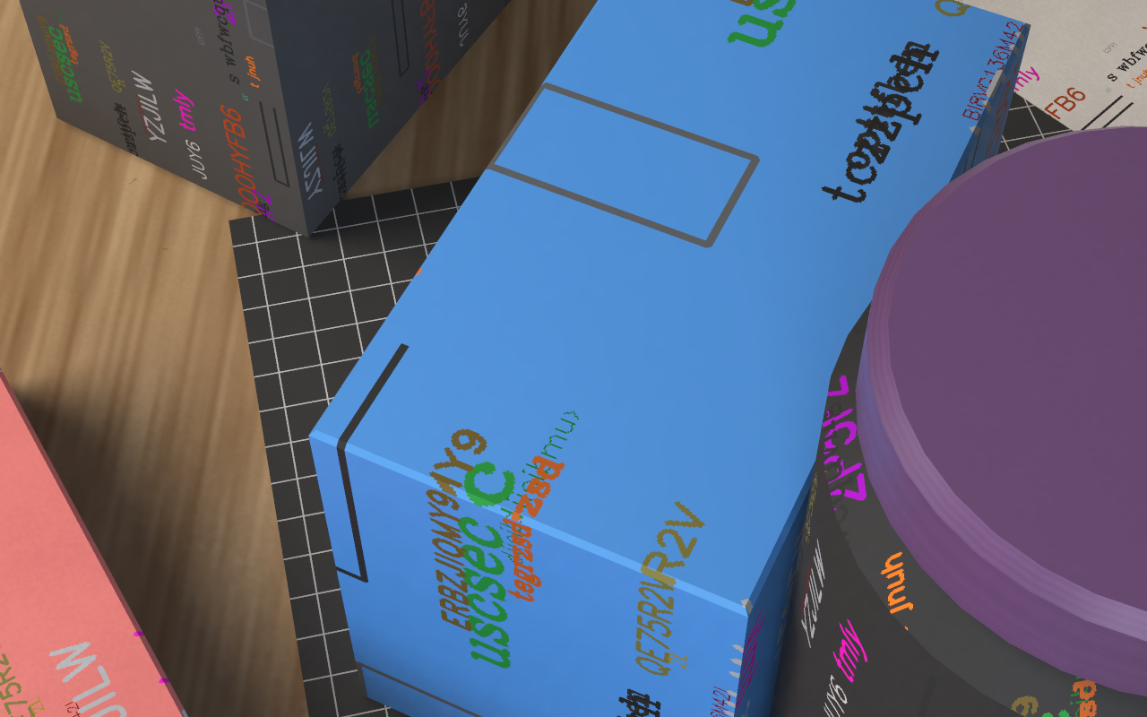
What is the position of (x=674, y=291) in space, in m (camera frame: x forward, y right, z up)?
(0.275, 0.014, 0.009)

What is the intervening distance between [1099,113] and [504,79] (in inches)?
4.87

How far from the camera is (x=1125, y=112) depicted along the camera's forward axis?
40.3cm

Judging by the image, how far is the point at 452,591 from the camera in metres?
0.280

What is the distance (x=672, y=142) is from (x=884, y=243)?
36mm

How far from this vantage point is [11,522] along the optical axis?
0.992ft

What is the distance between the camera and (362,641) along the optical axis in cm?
30.9

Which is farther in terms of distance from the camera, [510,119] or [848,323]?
[510,119]

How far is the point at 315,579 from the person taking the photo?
340 mm

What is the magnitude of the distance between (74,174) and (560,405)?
6.73 inches

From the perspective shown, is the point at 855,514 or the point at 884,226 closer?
the point at 855,514

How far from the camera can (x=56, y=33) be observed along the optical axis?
14.86 inches

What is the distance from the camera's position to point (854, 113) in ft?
0.968

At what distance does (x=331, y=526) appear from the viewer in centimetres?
28.1

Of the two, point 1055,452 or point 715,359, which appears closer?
point 1055,452

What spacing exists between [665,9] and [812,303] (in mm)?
61

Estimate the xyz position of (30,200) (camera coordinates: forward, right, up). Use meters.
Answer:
(0.392, -0.109, 0.032)

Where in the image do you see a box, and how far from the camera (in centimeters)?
(641, 355), 26.9 centimeters
